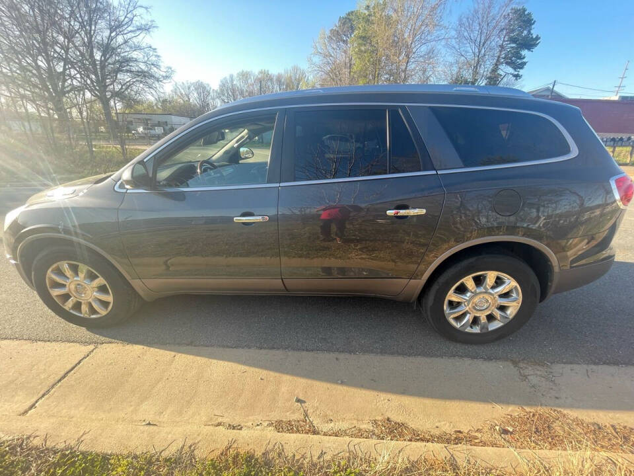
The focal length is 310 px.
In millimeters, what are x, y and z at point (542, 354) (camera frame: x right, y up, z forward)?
(1752, -906, 2432)

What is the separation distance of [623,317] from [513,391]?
168 cm

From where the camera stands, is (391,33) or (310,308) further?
(391,33)

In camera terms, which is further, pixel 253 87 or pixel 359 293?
pixel 253 87

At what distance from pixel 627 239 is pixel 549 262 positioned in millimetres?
3940

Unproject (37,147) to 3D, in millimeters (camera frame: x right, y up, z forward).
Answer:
(-11819, 3847, 13258)

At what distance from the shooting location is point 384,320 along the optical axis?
285 cm

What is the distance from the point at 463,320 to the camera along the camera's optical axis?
2.47 meters

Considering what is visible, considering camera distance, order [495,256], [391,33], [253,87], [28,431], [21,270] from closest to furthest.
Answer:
[28,431] < [495,256] < [21,270] < [391,33] < [253,87]

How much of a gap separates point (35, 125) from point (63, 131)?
955 millimetres

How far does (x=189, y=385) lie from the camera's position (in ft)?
7.13

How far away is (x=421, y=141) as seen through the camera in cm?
223

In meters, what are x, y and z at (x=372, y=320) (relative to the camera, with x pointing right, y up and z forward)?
(0.50, -0.75, 2.84)

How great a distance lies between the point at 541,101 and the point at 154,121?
4879 centimetres

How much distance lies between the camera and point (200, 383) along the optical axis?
7.16ft

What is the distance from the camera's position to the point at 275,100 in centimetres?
239

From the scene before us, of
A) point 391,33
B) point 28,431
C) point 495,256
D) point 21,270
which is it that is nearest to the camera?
point 28,431

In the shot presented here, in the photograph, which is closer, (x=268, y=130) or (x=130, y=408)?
(x=130, y=408)

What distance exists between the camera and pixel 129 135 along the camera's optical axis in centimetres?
1795

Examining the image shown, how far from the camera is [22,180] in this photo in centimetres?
1022

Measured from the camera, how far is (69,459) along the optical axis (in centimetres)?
160

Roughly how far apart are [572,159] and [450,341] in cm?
161

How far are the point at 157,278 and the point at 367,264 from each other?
171 cm
